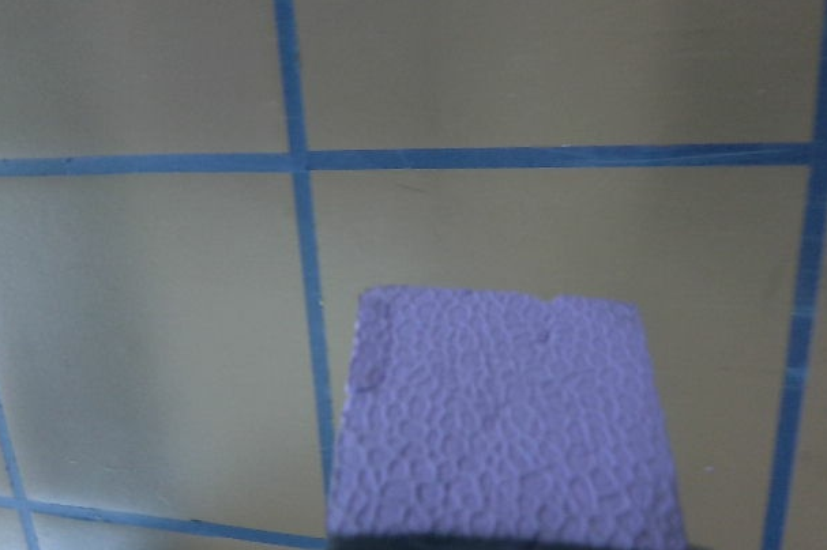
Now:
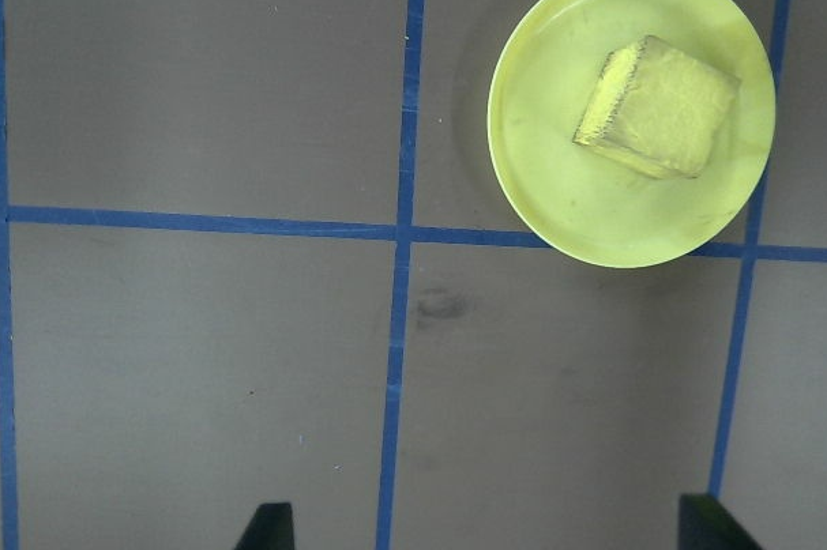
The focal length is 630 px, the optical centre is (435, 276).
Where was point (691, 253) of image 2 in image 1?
out of view
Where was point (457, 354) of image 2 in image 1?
out of view
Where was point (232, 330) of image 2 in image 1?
[570, 293]
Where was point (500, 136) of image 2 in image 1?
out of view
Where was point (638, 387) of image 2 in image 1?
out of view
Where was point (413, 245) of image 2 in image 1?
out of view
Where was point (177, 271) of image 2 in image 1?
[501, 221]
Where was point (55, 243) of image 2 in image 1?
[359, 193]
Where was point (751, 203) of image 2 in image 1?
out of view
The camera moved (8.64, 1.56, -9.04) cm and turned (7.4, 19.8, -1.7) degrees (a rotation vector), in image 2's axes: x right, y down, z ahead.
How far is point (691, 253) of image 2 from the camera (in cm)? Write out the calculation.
Same point in image 1: out of view, so can't triangulate
Depth ≈ 42.7 cm
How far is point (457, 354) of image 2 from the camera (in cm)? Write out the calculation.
Same point in image 1: out of view, so can't triangulate
Depth ≈ 42.1 cm
